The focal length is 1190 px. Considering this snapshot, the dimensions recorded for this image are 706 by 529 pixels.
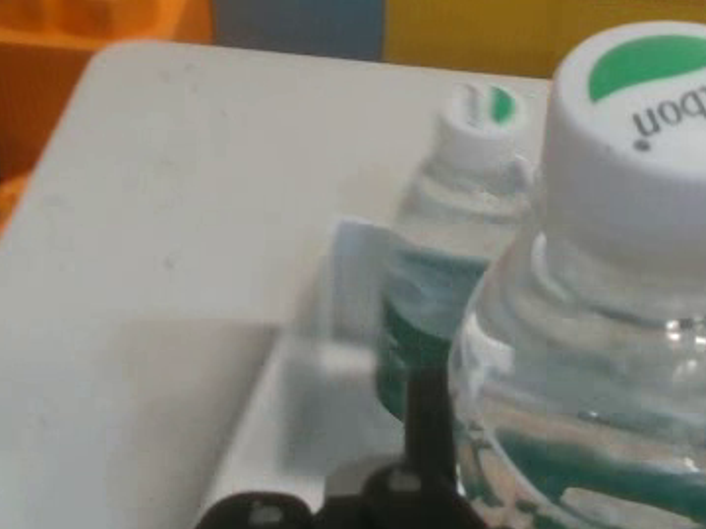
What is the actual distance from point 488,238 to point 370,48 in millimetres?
636

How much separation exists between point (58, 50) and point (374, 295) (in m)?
0.464

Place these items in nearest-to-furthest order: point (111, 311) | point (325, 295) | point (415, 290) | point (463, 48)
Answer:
point (415, 290), point (325, 295), point (111, 311), point (463, 48)

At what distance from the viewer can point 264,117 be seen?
2.311 feet

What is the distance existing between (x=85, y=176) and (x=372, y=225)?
0.679ft

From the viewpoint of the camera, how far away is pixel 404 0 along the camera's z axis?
3.323 ft

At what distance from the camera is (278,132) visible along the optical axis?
695 millimetres

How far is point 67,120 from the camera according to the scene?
0.696 meters

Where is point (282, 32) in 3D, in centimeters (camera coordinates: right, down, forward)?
(-6.3, -20.6, 104.7)

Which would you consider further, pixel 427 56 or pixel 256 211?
pixel 427 56

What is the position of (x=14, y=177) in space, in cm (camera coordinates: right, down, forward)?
(-28.5, -7.4, 101.7)

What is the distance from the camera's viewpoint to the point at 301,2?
1027 millimetres

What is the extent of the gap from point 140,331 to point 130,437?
0.063 meters

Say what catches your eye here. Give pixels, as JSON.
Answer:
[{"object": "held bottle", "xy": [646, 384]}]

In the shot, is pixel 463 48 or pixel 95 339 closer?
pixel 95 339

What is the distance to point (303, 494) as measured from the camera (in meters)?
0.523

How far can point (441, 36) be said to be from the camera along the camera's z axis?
1.030 meters

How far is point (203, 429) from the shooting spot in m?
0.548
